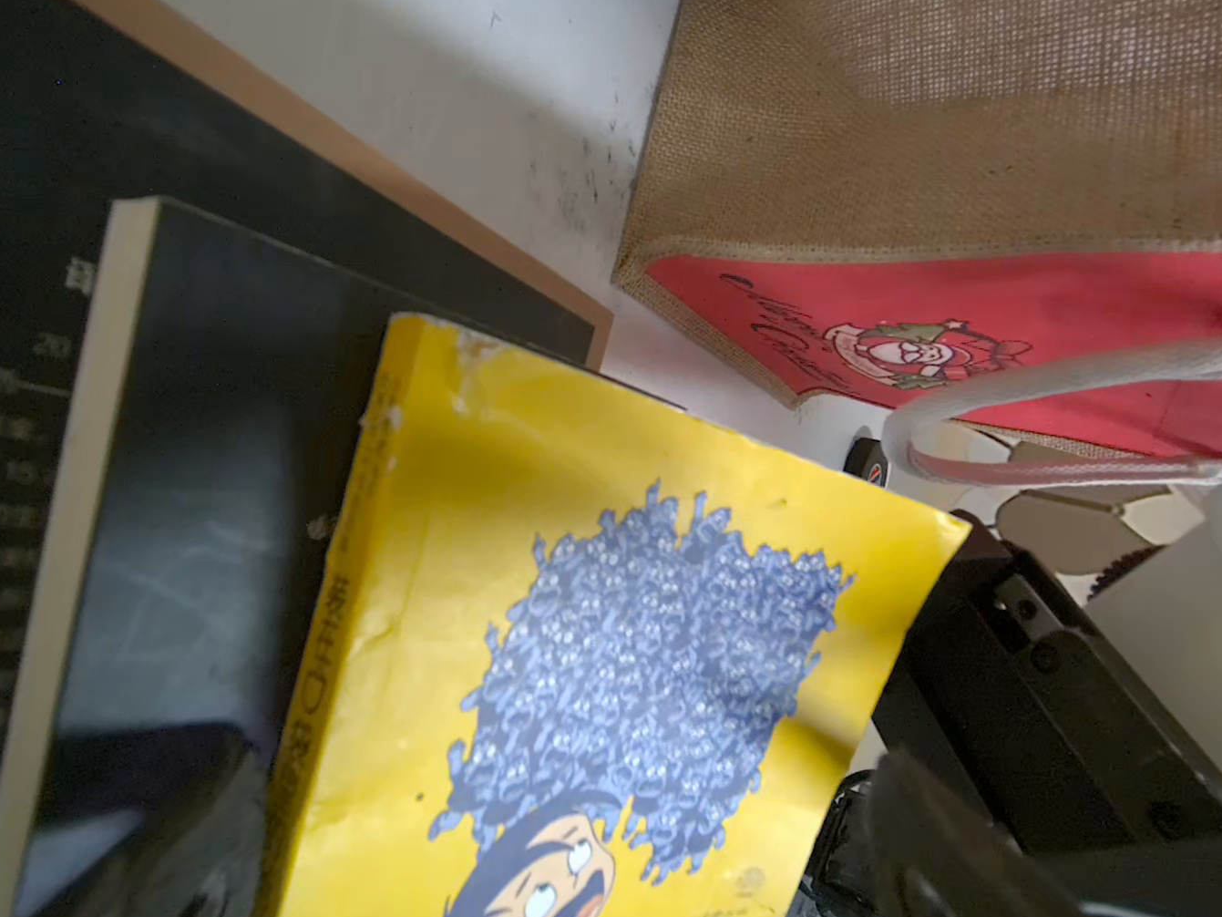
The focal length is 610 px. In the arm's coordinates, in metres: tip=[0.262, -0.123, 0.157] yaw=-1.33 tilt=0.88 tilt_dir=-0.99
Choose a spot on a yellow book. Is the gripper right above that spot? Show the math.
Yellow book: pixel (620, 603)
Spot straight below the gripper: (501, 740)
Error right in the image ~ 0.022 m
Error up in the image ~ 0.018 m
Image right, in the arm's axes = (cos(yaw), sin(yaw)) = (cos(-1.33), sin(-1.33)) = (0.238, -0.971)
Image up, in the arm's axes = (-sin(yaw), cos(yaw)) = (0.971, 0.238)
Move = error right * image right + error up * image up = 0.022 * (0.238, -0.971) + 0.018 * (0.971, 0.238) = (0.023, -0.017) m
New position = tip + move = (0.262, -0.123) + (0.023, -0.017) = (0.285, -0.140) m
Distance to move = sqrt(0.023**2 + (-0.017)**2) = 0.029 m
Lined up (within 0.02 m)? 0.029 >= 0.02, so no
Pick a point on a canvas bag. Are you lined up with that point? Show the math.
Canvas bag: pixel (1027, 132)
Spot straight below the gripper: (501, 740)
Error right in the image ~ 0.233 m
Error up in the image ~ 0.125 m
Image right, in the arm's axes = (cos(yaw), sin(yaw)) = (cos(-1.33), sin(-1.33)) = (0.238, -0.971)
Image up, in the arm's axes = (-sin(yaw), cos(yaw)) = (0.971, 0.238)
Move = error right * image right + error up * image up = 0.233 * (0.238, -0.971) + 0.125 * (0.971, 0.238) = (0.177, -0.196) m
New position = tip + move = (0.262, -0.123) + (0.177, -0.196) = (0.439, -0.319) m
Distance to move = sqrt(0.177**2 + (-0.196)**2) = 0.264 m
Lined up (within 0.02 m)? 0.264 >= 0.02, so no
